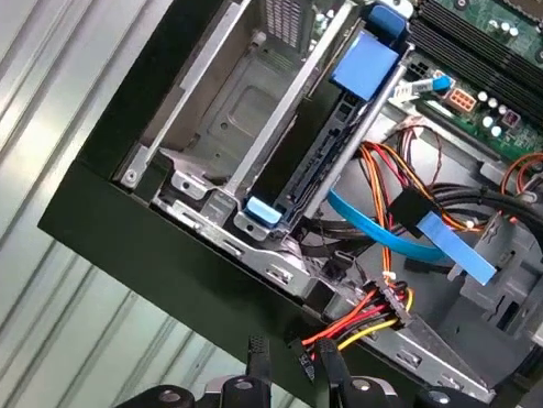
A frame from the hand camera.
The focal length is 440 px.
distance from camera to the small pale-blue clip located at 263,210 = 20 cm.
the drive cage located at 234,105 distance from viewpoint = 36 cm.
the disk located at 323,143 camera range = 21 cm.
farther of the surface at 139,262 and the surface at 377,397 = The surface at 139,262.
